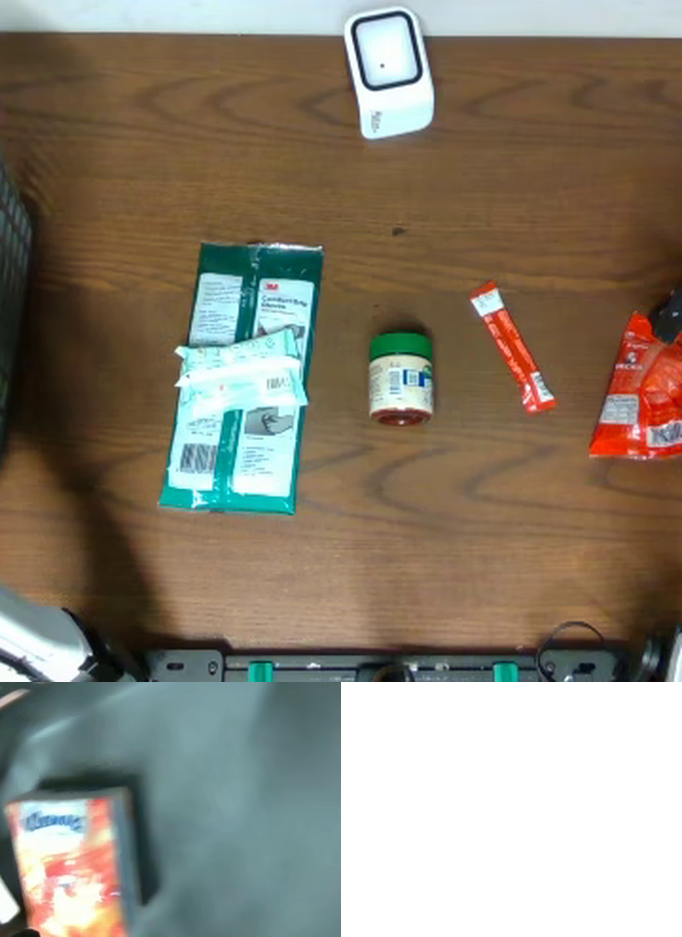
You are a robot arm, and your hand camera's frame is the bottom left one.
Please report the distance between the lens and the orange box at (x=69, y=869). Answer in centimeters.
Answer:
~20.4 cm
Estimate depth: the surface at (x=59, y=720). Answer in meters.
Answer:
~0.207 m
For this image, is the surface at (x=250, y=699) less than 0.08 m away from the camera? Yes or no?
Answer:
No
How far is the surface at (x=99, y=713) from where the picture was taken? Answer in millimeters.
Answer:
~204 mm
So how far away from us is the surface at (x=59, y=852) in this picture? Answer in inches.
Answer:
~8.0 in
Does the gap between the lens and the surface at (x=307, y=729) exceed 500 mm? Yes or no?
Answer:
No
